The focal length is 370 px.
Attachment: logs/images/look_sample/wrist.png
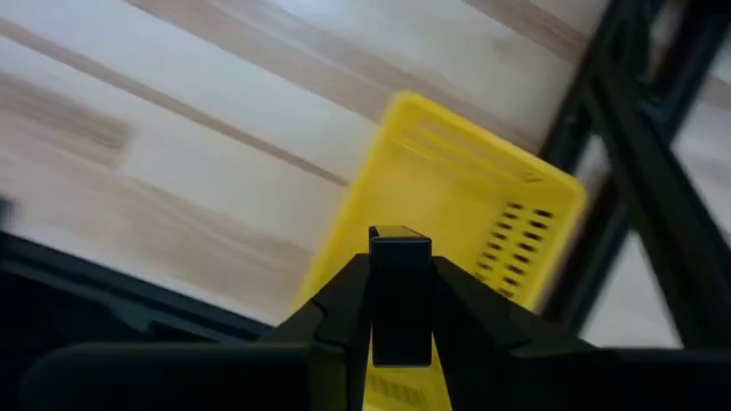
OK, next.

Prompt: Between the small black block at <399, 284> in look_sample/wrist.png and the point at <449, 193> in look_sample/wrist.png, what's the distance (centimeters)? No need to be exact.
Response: Approximately 15 cm

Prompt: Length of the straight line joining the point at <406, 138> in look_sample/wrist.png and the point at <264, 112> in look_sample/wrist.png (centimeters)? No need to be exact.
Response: Approximately 9 cm

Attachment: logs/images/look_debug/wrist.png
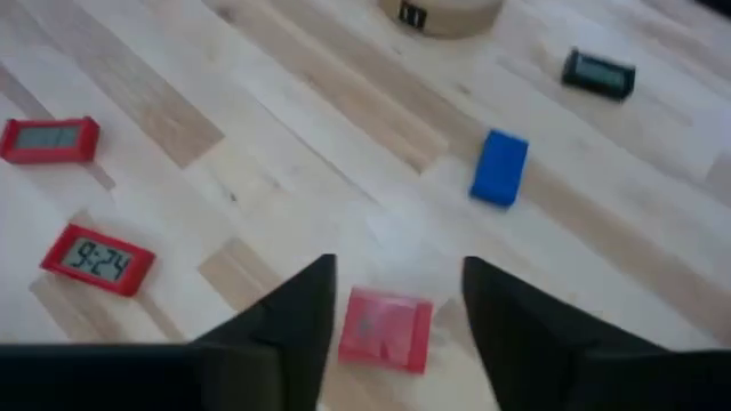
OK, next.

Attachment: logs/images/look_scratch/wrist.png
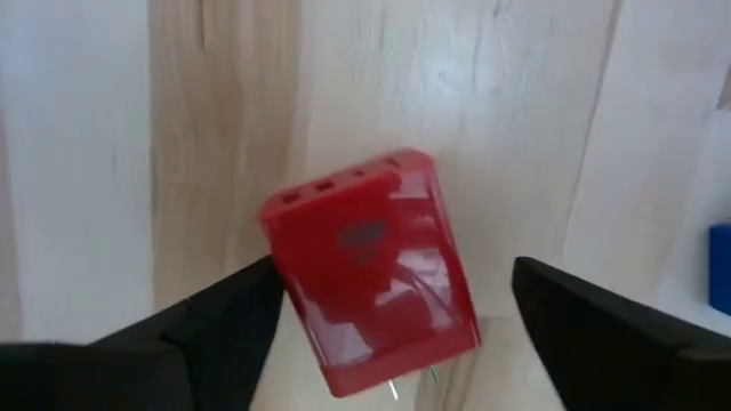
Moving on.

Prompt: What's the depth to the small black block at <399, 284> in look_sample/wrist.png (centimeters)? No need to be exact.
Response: Approximately 10 cm

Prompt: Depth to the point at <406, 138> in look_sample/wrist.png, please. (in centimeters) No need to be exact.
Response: Approximately 23 cm

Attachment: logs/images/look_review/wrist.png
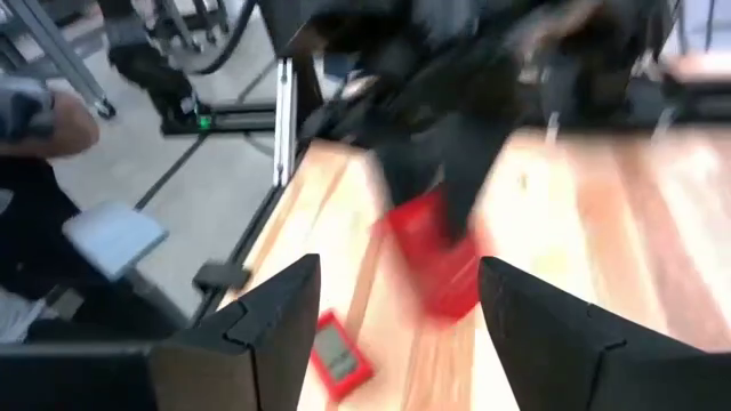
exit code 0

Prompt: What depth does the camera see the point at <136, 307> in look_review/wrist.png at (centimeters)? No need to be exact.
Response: Approximately 74 cm

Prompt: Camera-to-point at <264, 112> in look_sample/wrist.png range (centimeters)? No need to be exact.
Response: Approximately 22 cm

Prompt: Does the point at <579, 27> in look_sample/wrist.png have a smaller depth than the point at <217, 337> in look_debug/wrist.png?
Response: No

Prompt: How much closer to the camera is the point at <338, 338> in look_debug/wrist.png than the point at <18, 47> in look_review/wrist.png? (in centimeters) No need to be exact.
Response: 240 cm

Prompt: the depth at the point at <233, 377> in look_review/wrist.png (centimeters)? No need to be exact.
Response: Approximately 5 cm

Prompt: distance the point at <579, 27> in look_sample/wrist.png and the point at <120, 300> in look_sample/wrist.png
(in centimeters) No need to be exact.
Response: Approximately 33 cm

